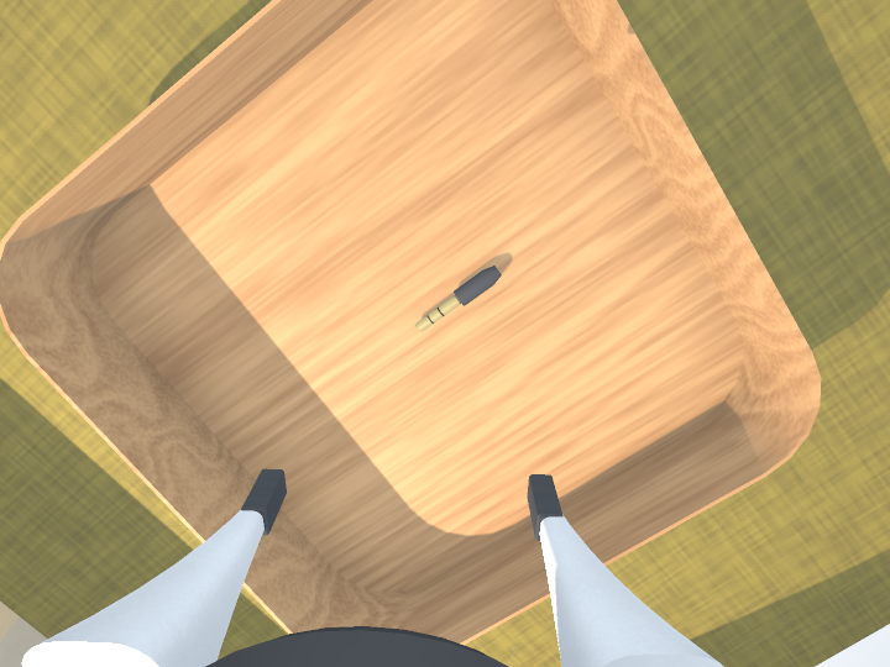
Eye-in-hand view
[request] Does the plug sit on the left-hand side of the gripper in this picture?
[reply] No.
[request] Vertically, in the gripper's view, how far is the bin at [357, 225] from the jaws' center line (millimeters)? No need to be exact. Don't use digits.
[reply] Thirty millimetres up.
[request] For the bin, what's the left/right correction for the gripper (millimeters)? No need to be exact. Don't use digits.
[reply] Forty-two millimetres to the left.
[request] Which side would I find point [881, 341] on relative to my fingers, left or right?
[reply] Right.
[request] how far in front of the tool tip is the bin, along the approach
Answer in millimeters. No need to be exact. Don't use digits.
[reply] One hundred ninety millimetres.
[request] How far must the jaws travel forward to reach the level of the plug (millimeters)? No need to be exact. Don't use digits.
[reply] One hundred seventy-four millimetres.
